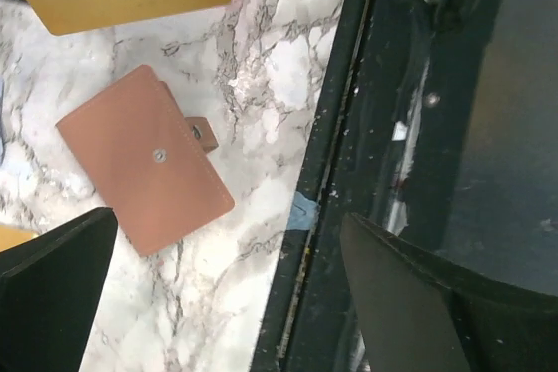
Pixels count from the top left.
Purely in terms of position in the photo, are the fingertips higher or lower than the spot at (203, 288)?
The fingertips are higher in the photo.
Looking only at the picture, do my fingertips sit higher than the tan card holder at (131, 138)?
No.
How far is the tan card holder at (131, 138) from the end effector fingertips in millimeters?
I estimate 119 mm.
